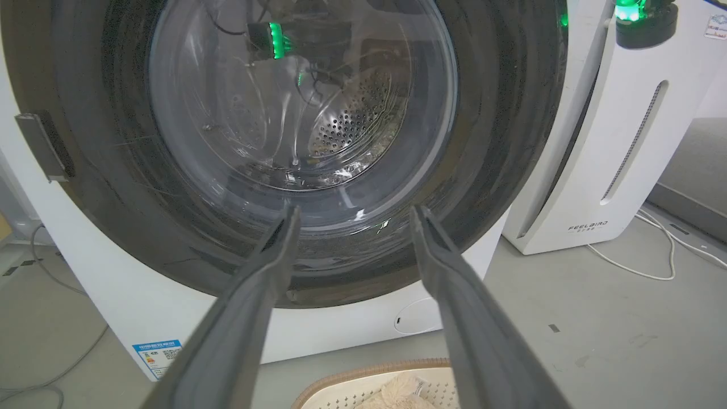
### From where this photo was taken, how far away is the white appliance @ <585, 188>?
Options: 67 centimetres | 33 centimetres | 8 centimetres | 16 centimetres
67 centimetres

### Okay, how far behind the spot at pixel <111, 53> does the spot at pixel <375, 249> sit?
Options: 15 centimetres | 42 centimetres | 69 centimetres | 26 centimetres
15 centimetres

### Work out how far the spot at pixel <582, 76> is from the spot at pixel <158, 219>.
Options: 128 centimetres | 78 centimetres
78 centimetres

### Which of the spot at pixel <176, 99> and the spot at pixel <582, 76> is at the front, depth-wise?
Options: the spot at pixel <582, 76> | the spot at pixel <176, 99>
the spot at pixel <176, 99>

### How much distance separates the camera from the spot at pixel <337, 208>?
Options: 9 centimetres | 39 centimetres | 19 centimetres
39 centimetres

### distance camera the spot at pixel <193, 187>
Options: 15 centimetres | 134 centimetres | 31 centimetres | 64 centimetres
31 centimetres

